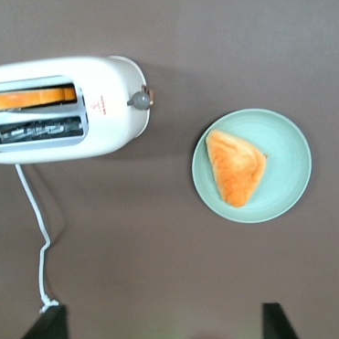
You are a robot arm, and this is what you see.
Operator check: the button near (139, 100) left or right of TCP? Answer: left
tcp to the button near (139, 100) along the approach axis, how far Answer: 12.6in
